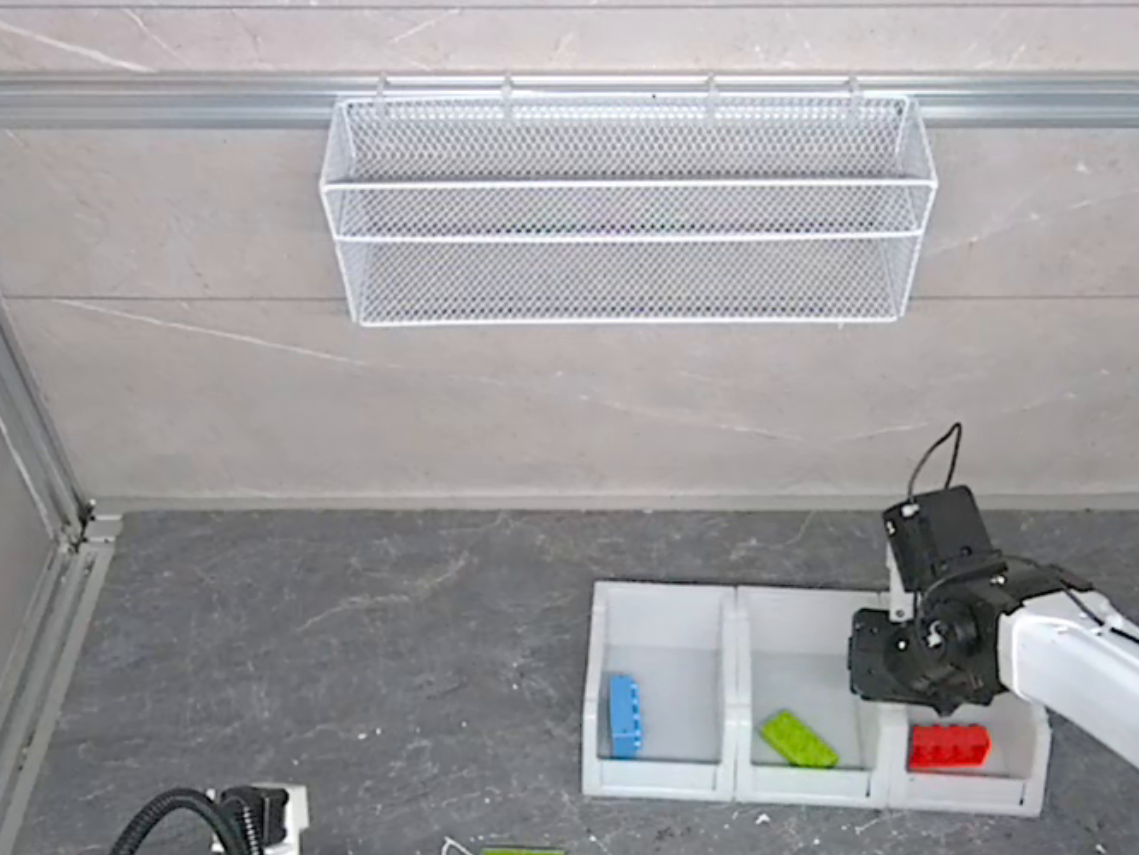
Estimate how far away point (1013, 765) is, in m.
1.04
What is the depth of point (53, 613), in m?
1.21
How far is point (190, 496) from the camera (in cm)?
126.7
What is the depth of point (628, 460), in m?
1.24
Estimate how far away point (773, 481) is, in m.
1.25
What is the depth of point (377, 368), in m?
1.16
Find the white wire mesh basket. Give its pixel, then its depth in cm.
(659, 224), 95.8 cm
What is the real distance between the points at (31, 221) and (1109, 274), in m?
0.91
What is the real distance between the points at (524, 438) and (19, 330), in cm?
46.3
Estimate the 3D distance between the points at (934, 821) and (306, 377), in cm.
68.4
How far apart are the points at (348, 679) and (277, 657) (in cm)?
7.2
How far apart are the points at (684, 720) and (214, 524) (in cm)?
51.9
